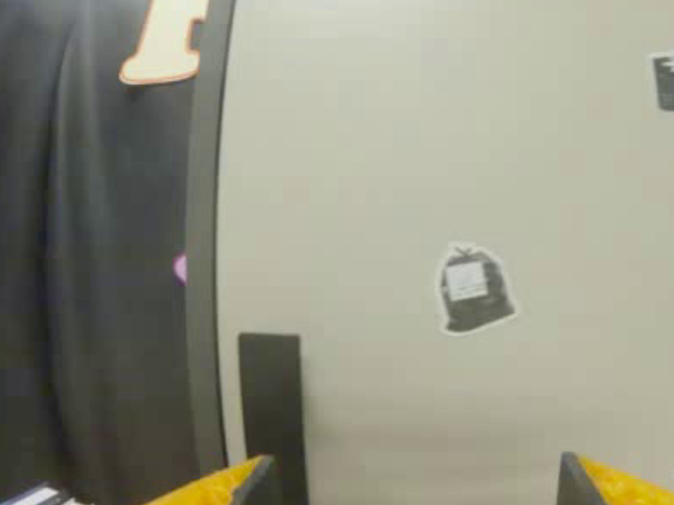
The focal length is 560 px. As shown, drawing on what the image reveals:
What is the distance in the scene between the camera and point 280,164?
0.272 metres

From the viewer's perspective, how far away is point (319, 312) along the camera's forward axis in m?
0.273

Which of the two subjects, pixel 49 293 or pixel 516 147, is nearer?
pixel 516 147

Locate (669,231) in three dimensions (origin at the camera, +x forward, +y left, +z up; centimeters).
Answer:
(25.2, -16.8, 1.2)

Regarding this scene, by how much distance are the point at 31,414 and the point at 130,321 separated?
0.257m

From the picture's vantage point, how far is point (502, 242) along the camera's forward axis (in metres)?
0.262

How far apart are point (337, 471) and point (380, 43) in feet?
0.825

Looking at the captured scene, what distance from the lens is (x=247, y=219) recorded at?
0.901 ft

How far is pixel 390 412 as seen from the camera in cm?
27.2

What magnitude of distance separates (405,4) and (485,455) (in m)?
0.271

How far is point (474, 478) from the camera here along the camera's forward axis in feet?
0.888

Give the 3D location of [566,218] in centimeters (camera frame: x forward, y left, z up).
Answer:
(25.8, -11.1, 1.9)

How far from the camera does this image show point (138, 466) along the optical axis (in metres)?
0.813

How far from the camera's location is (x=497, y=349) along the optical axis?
0.265 meters

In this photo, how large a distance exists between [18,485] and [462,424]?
2.635 ft

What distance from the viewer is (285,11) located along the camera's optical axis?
0.880ft

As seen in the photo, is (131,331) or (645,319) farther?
(131,331)

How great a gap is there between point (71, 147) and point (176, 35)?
0.888ft

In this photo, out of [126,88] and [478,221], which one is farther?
[126,88]

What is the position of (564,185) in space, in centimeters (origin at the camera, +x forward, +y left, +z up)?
(25.8, -11.0, 3.8)

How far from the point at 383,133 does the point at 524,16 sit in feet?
0.338
